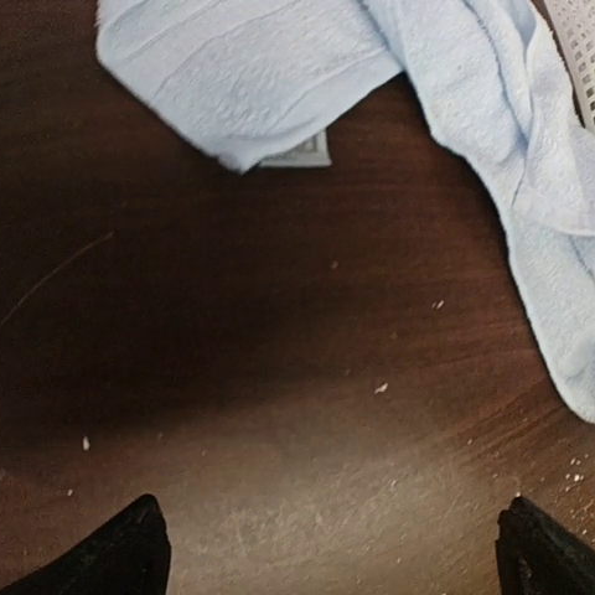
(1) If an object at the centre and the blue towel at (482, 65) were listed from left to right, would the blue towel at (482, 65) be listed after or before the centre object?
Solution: after
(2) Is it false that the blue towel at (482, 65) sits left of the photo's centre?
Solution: yes
